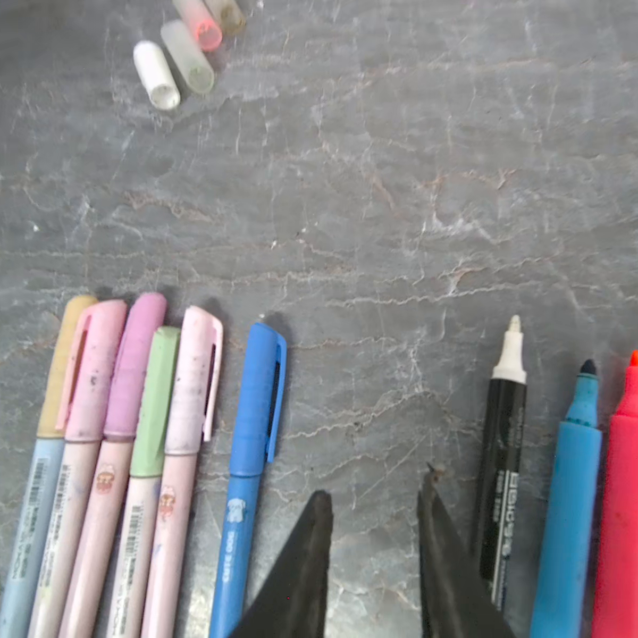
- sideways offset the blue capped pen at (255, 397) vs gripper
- 4.7 cm left
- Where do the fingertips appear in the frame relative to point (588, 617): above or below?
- Above
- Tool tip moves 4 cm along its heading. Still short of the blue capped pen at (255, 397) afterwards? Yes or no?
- Yes
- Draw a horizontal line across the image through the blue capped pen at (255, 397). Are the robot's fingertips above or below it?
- Below
